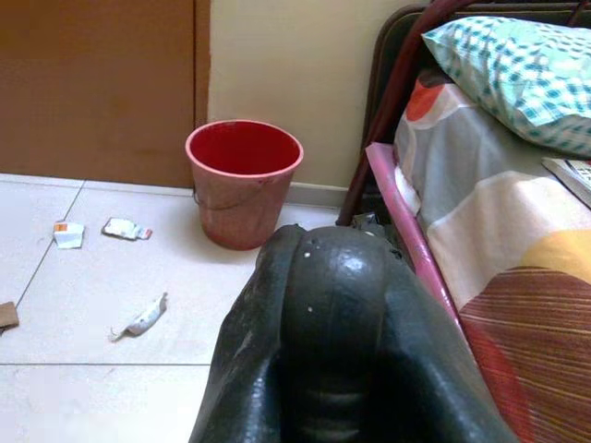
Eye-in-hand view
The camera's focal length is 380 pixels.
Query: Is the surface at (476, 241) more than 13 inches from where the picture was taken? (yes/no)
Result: yes
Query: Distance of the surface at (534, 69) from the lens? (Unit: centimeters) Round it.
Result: 58 centimeters
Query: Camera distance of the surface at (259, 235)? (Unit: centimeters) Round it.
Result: 107 centimeters
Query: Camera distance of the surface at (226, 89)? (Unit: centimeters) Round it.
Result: 102 centimeters
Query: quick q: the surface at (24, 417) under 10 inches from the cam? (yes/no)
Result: no
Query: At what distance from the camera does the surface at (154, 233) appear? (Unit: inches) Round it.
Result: 42 inches
